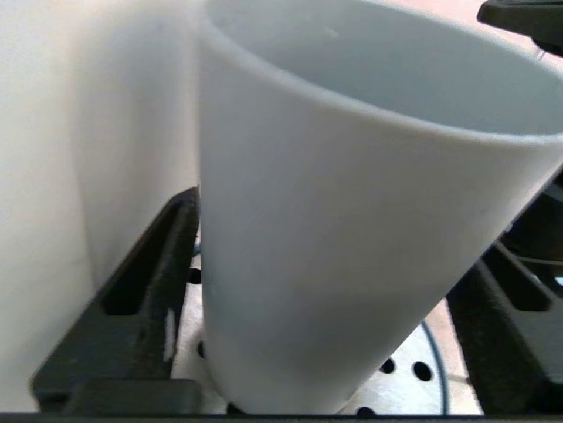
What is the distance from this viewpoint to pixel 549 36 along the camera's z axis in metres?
0.259

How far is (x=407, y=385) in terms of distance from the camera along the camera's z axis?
147mm

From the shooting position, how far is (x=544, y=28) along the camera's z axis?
0.257 meters

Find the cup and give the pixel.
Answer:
[370,175]

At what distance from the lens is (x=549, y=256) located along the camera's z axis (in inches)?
13.73

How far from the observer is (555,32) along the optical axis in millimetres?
258

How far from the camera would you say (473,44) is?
9.2cm

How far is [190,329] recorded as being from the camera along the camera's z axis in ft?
0.484

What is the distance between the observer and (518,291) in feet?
0.298
